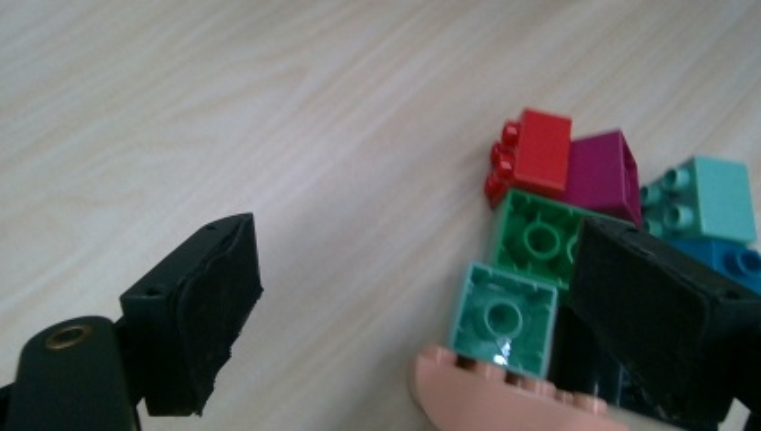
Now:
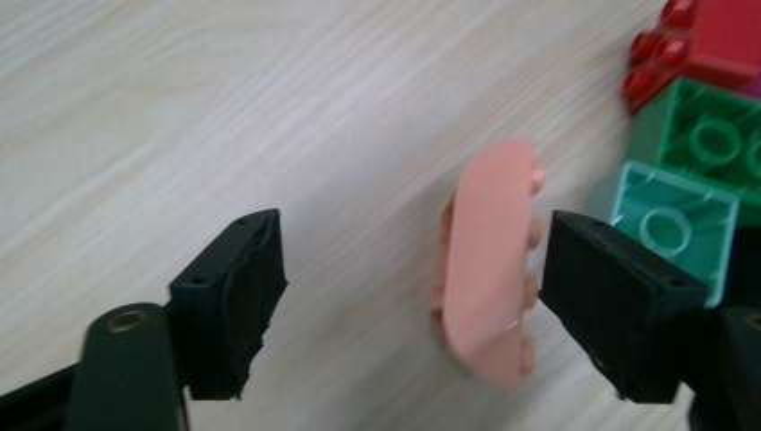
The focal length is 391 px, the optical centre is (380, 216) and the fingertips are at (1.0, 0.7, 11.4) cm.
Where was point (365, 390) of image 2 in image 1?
out of view
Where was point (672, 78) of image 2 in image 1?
[508, 187]
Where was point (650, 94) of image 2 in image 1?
[500, 196]
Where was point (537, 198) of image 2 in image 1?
[413, 289]
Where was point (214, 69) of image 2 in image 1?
[140, 182]
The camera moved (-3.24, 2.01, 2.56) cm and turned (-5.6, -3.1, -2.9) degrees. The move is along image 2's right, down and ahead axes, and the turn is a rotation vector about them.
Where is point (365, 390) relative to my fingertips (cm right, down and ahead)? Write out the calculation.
Same point in image 1: out of view, so can't triangulate
Depth by eye ≈ 12.1 cm
Right of the camera = (x - centre x) * depth / focal length = (365 - 380) * 12.1 / 391 = -0.5 cm
Down from the camera = (y - centre y) * depth / focal length = (390 - 216) * 12.1 / 391 = 5.4 cm
From the fingertips = (right, down, depth) - fingertips = (-0.5, 5.4, 12.1) - (1.0, 0.7, 11.4) = (-1.5, 4.7, 0.7) cm
Between the fingers? no
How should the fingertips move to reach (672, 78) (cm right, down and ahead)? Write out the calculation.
Same point in image 1: (508, 187)
Lens distortion: small
With the camera's turn undone = (508, 187) rotated by (5.6, 3.1, 2.9) degrees = (536, 155)
Shift in x = 536 - 672 = -136 px
Pixels from centre = 536 - 380 = 156 px
Depth = (focal length * move right - pixels from centre * move ahead) / shift = (391 * (-3.24) - 156 * 2.56) / (-136) = (-1266.84 - 399.36) / (-136) = -1666.2 / (-136) = 12.3 cm
Right of the camera = (x - centre x) * depth / focal length = (672 - 380) * 12.3 / 391 = 9.2 cm
Down from the camera = (y - centre y) * depth / focal length = (78 - 216) * 12.3 / 391 = -4.3 cm
From the fingertips = (right, down, depth) - fingertips = (9.2, -4.3, 12.3) - (1.0, 0.7, 11.4) = (8.2, -5.0, 0.9) cm
Between the fingers? no
